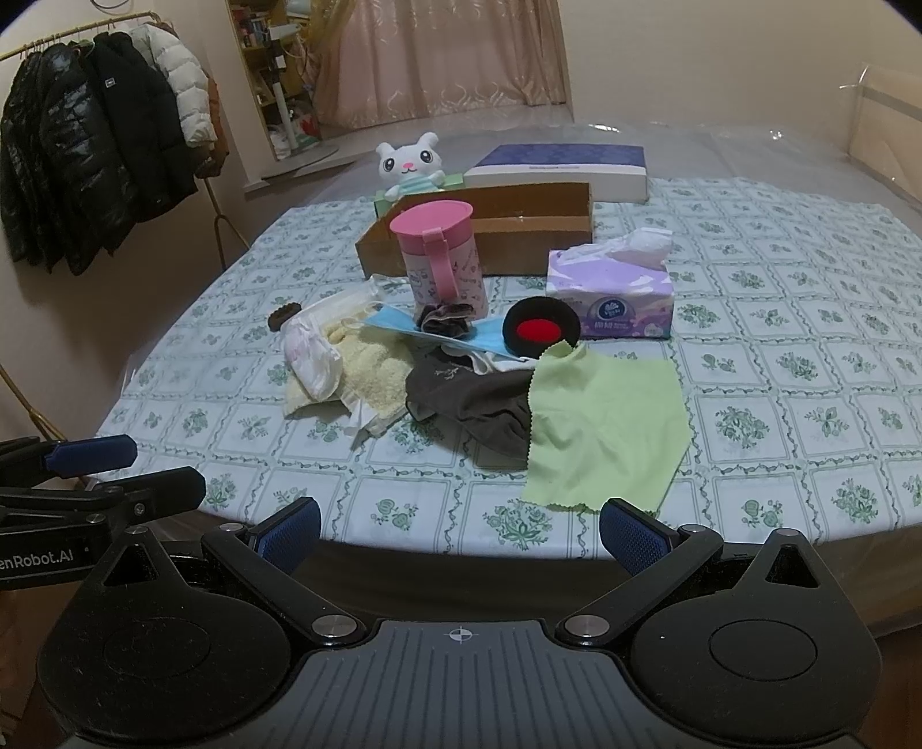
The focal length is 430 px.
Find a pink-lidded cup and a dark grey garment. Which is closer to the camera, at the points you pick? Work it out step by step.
Pink-lidded cup: pixel (433, 232), depth: about 41.5 cm
Dark grey garment: pixel (488, 407), depth: about 36.3 cm
Depths: 36.3 < 41.5
Closer: dark grey garment
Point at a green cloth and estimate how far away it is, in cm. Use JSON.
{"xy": [609, 422], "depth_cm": 36.5}
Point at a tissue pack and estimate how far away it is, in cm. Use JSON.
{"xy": [616, 284], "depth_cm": 40.8}
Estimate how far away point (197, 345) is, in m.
0.61
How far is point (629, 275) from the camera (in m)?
0.41
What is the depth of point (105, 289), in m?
1.06
